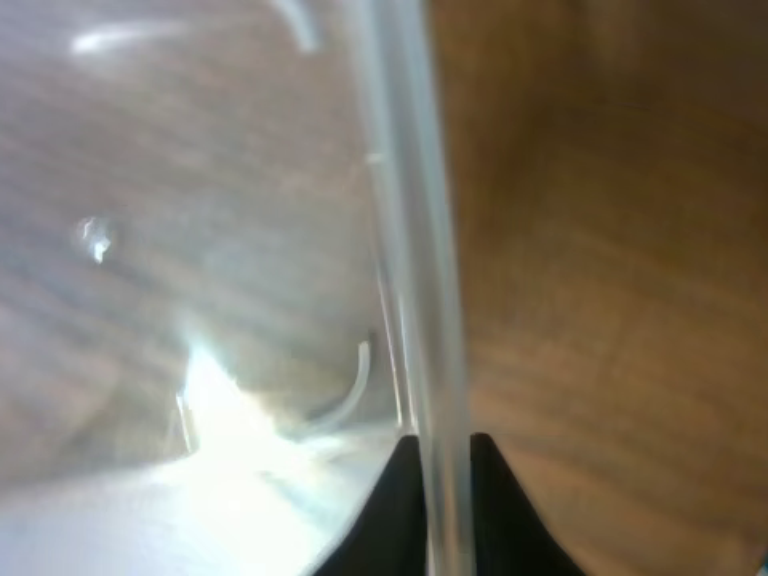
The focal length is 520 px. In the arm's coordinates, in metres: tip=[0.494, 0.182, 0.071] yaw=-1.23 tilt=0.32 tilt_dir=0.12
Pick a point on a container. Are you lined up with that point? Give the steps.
Container: at (197, 344)
Where the gripper would land: (423, 363)
Offset right in the image: about -0.072 m
Offset up in the image: about 0.007 m
Image right, in the arm's axes = (cos(yaw), sin(yaw)) = (cos(-1.23), sin(-1.23)) = (0.334, -0.942)
Image up, in the arm's axes = (-sin(yaw), cos(yaw)) = (0.942, 0.334)
Move = offset right * image right + offset up * image up = -0.072 * (0.334, -0.942) + 0.007 * (0.942, 0.334) = (-0.017, 0.070) m
New position = tip + move = (0.494, 0.182) + (-0.017, 0.070) = (0.477, 0.252) m
Distance to move = sqrt((-0.017)^2 + 0.070^2) = 0.072 m
Lined up (within 0.02 m)? 0.072 >= 0.02, so no
